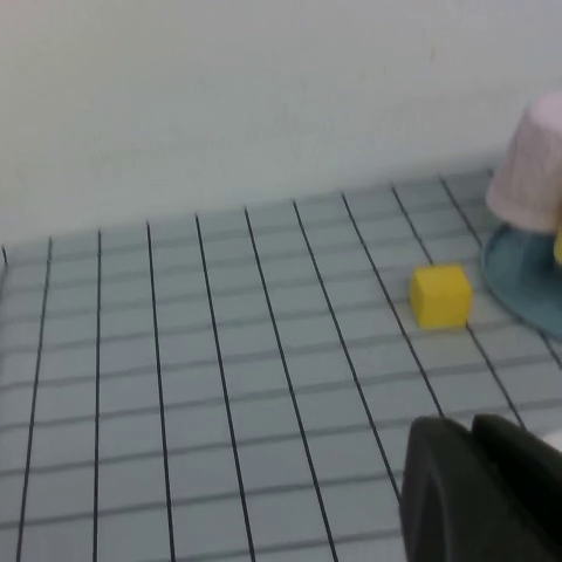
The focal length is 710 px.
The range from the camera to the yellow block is 59.5 centimeters.
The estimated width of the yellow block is 4.9 centimeters.
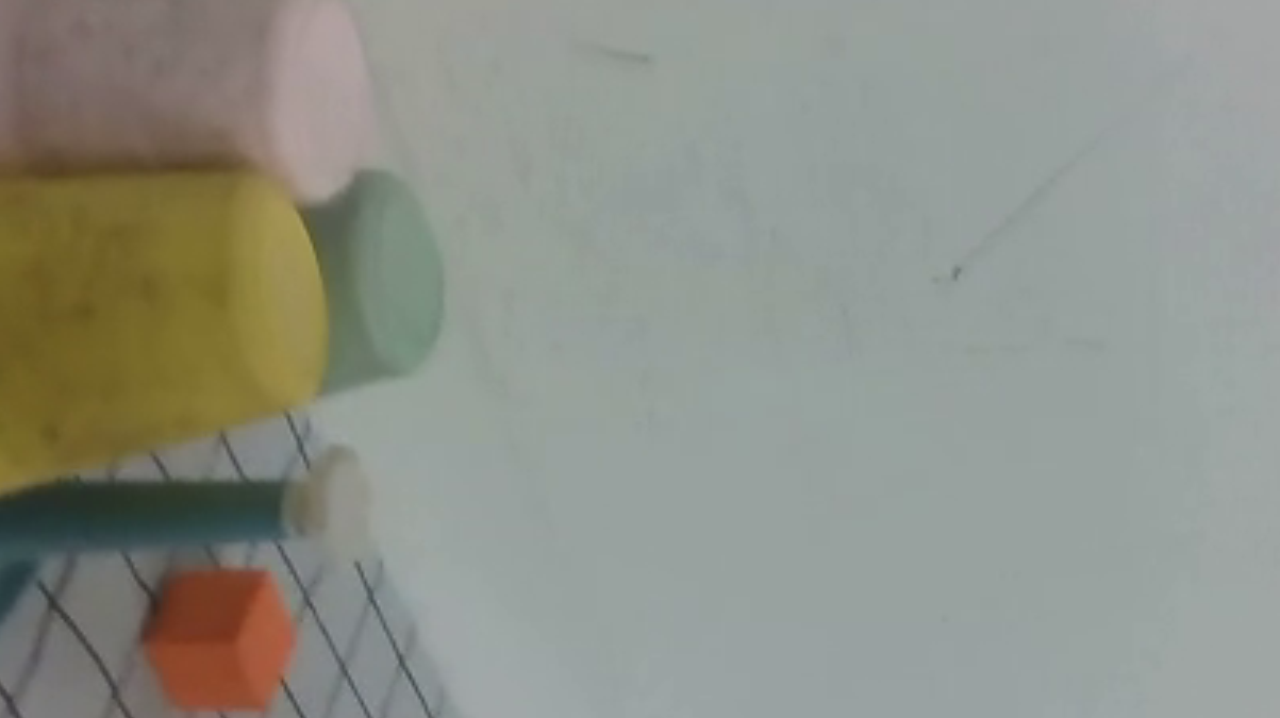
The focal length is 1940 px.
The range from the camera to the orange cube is 72.0 centimeters.
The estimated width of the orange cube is 5.5 centimeters.
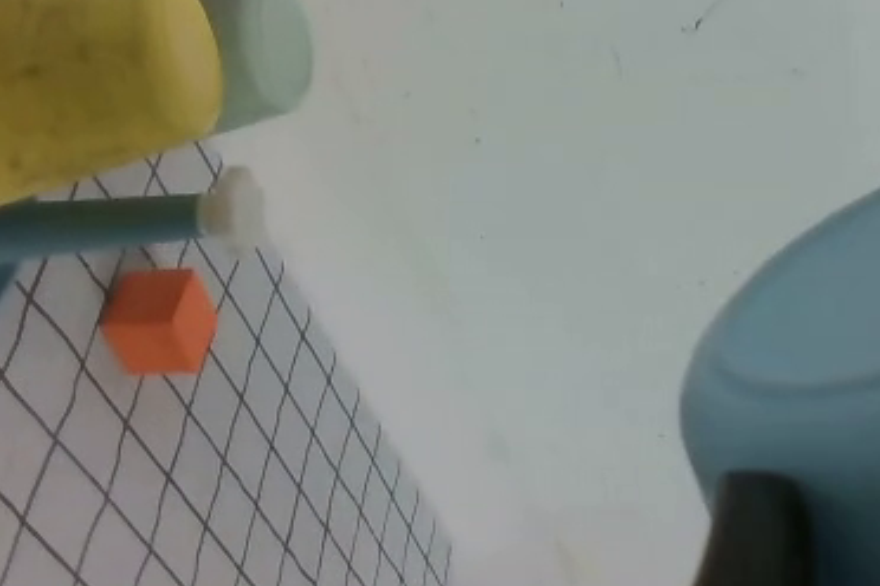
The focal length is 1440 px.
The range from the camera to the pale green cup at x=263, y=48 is 57.0 centimeters.
